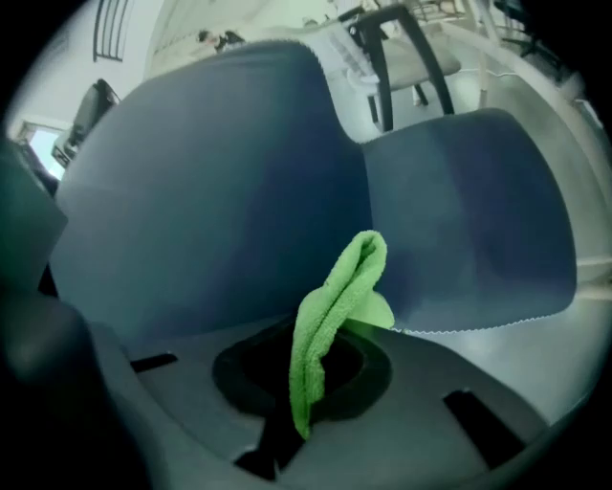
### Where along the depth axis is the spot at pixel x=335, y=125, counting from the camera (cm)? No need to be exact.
22 centimetres

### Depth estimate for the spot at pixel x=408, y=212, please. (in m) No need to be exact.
0.22 metres

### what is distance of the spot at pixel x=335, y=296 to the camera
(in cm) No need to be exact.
8 centimetres

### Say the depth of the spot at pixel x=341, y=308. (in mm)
76 millimetres

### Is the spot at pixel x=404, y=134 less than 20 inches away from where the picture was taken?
yes

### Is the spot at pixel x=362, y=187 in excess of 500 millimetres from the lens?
no

